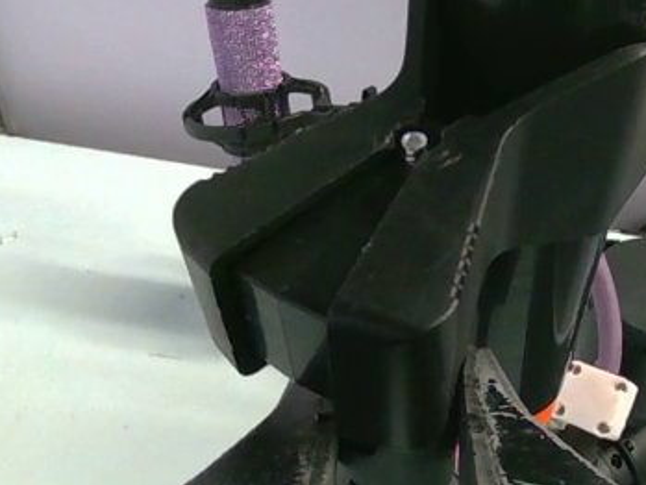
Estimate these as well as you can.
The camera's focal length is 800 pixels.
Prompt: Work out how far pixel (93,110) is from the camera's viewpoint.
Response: The depth is 87.8 cm.

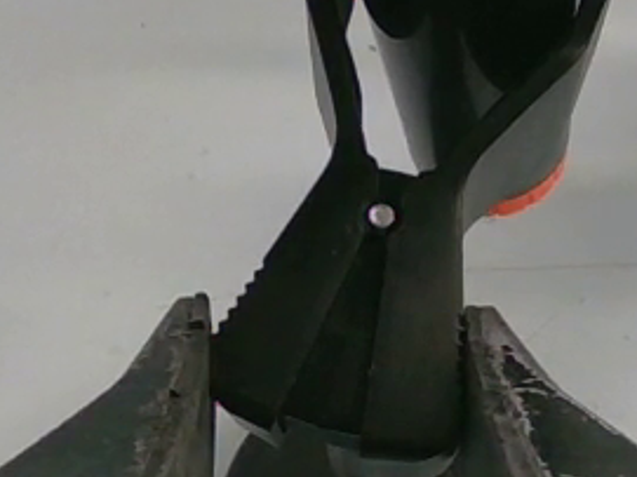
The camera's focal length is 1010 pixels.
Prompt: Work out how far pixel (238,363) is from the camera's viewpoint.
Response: The depth is 12.9 cm.

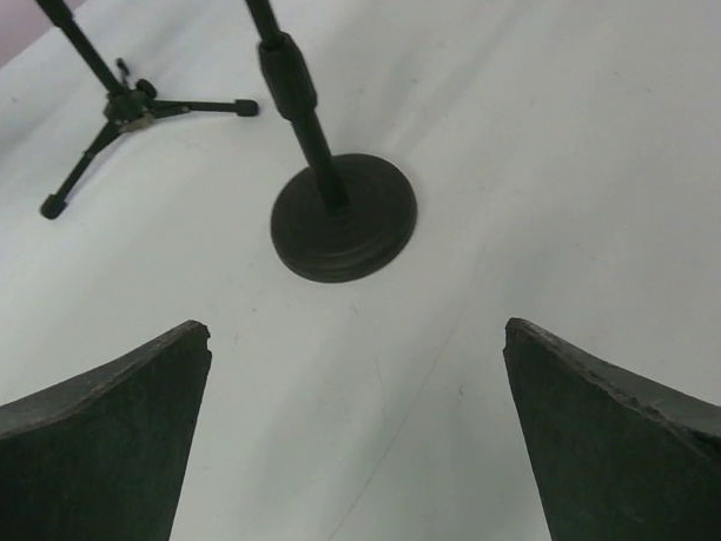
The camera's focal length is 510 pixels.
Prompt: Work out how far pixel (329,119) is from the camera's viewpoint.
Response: The depth is 44.2 cm.

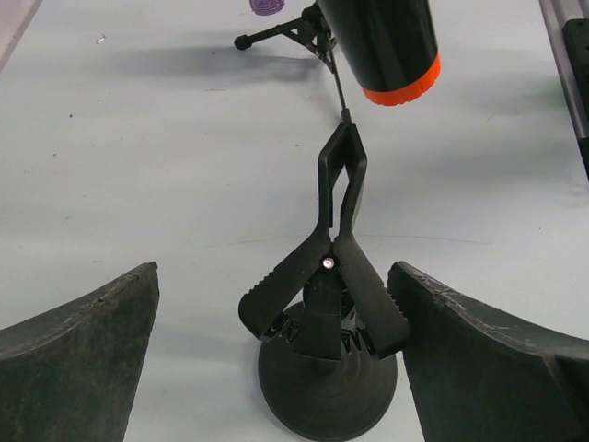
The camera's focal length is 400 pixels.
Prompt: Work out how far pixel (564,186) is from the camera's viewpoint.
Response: The depth is 38.3 cm.

